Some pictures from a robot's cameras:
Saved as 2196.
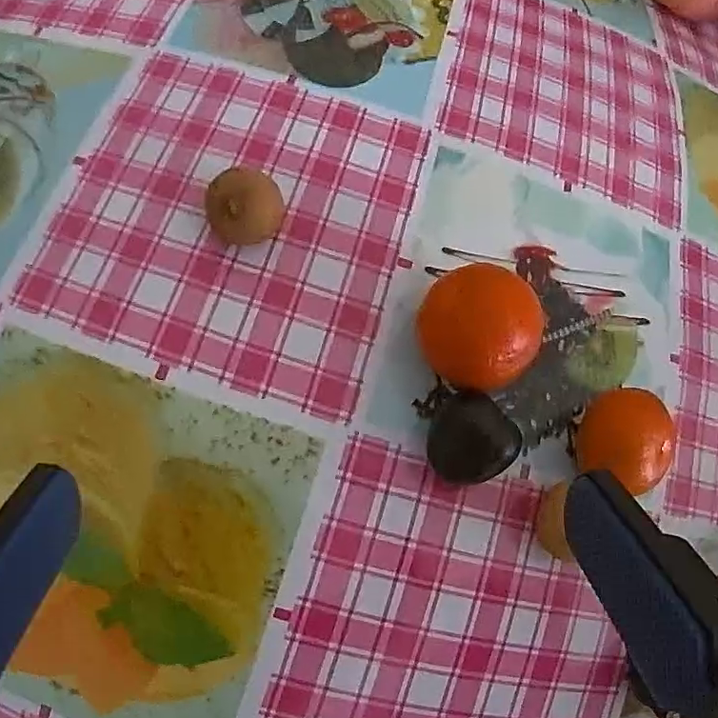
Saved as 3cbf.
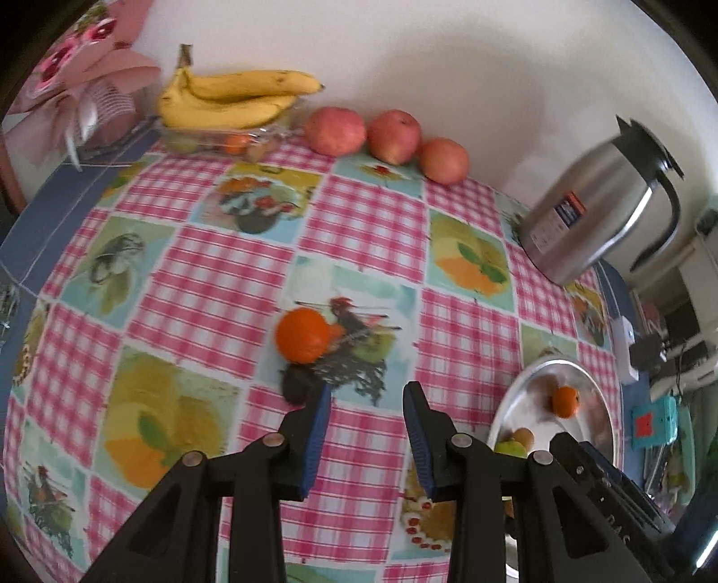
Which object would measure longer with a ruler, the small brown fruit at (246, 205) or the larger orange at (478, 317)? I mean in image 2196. The larger orange.
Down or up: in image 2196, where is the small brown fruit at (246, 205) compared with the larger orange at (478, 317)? Up.
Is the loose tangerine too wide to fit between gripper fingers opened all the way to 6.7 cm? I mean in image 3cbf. Nope.
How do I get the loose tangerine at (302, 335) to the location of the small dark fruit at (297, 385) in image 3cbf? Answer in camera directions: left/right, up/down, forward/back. Left: 0.3 cm, down: 3.3 cm, back: 0.3 cm.
